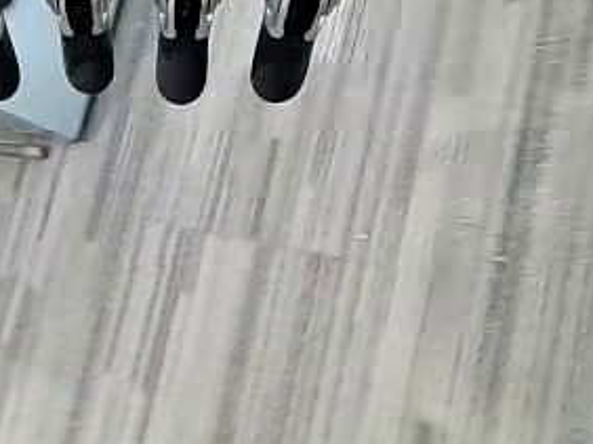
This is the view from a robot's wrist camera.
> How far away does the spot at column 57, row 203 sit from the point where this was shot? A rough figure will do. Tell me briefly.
That's 97 cm.
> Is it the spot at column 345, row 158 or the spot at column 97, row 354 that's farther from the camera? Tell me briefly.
It would be the spot at column 97, row 354.
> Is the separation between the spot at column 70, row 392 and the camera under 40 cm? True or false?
False.
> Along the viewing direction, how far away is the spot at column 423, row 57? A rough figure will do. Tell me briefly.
Estimated at 71 cm.
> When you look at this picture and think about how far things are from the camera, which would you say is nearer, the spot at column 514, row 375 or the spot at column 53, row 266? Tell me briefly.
Should be the spot at column 514, row 375.
